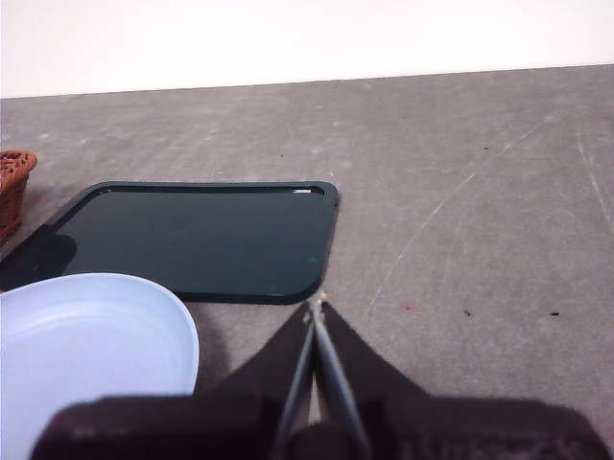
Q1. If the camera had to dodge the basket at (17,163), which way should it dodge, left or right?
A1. right

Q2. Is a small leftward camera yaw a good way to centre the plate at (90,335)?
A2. yes

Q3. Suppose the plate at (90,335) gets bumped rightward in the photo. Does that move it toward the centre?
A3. yes

